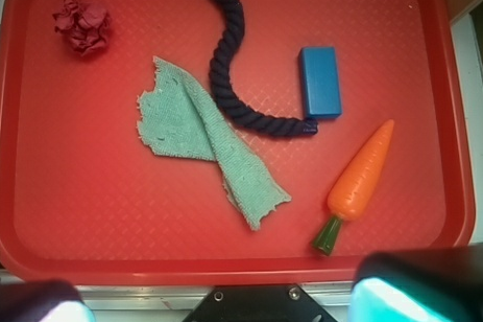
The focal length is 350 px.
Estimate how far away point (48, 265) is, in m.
0.294
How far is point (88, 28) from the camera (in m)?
0.307
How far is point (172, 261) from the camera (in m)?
0.299
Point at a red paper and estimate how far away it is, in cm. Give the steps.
Pixel: (83, 23)
Opposite edges: (56, 21), (107, 34)
Size in pixels = sqrt((107 - 56)**2 + (34 - 21)**2) = 53 px
Actual size ~ 4.7 cm
Distance from the camera = focal length * actual size / size in pixels = 350 * 4.7 / 53 = 31.0 cm
